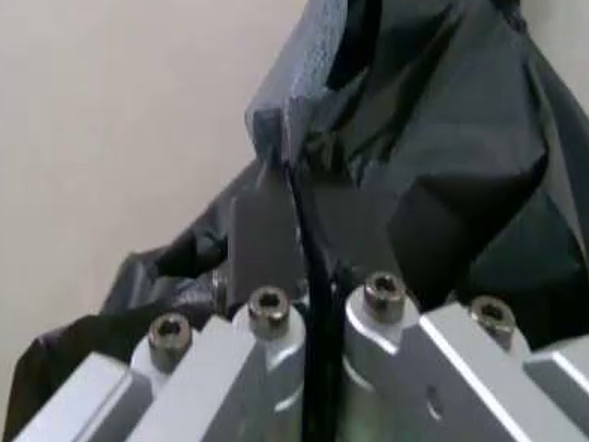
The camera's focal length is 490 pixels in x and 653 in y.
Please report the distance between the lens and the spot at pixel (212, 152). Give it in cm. The depth is 36.2 cm.
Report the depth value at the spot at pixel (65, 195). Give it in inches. I'd estimate 16.3 in.
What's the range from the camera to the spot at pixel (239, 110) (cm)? Roughly 35.1 cm from the viewpoint.
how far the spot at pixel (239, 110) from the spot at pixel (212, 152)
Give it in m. It comes to 0.033 m.
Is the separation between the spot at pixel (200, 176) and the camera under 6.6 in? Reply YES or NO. NO.
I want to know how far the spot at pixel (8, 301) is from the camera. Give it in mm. Roughly 450 mm.
